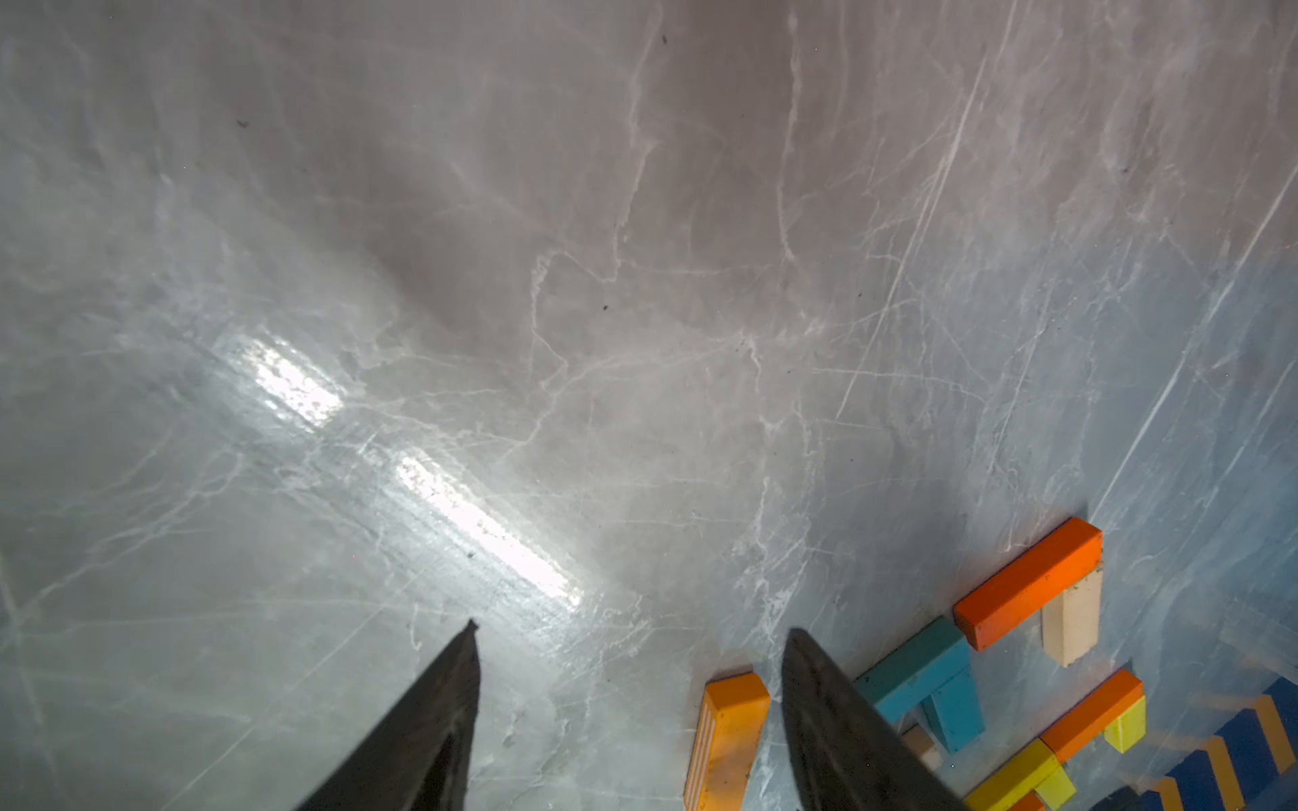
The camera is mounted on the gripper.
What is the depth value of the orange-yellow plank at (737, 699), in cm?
21.3 centimetres.
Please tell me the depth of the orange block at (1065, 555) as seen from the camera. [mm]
253 millimetres.
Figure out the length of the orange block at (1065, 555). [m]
0.092 metres.
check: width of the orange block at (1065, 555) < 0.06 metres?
Yes.
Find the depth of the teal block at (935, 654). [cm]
25.0 centimetres.
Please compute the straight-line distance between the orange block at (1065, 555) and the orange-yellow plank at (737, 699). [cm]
20.3 centimetres.
